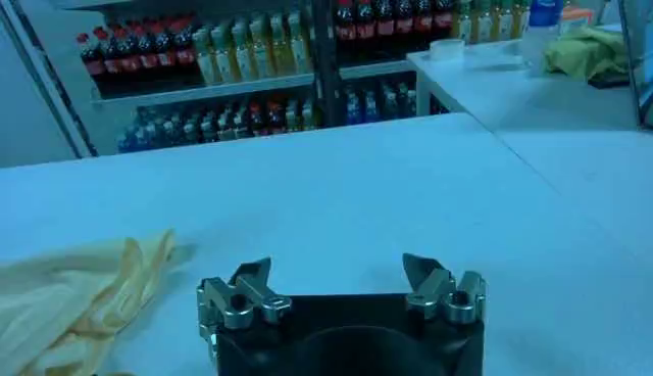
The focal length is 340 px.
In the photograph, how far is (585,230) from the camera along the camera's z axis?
33.7cm

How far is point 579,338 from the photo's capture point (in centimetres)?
25.3

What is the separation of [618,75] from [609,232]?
0.482 m

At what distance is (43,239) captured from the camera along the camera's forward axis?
415 millimetres

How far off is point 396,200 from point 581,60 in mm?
570

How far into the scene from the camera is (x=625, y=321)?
26.4cm

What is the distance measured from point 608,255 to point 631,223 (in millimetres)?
64

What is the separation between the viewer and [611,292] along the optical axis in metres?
0.283

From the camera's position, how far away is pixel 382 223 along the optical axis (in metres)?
0.371

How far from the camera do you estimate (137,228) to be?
1.353ft

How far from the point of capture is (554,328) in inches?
10.13

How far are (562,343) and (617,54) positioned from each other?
65.9 centimetres

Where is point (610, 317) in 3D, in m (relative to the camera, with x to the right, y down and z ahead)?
(0.223, 0.097, 0.266)

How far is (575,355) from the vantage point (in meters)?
0.246

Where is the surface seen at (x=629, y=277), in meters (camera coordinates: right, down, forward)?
(0.263, 0.073, 0.295)

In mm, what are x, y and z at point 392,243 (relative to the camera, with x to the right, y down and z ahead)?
(63, 50, 344)
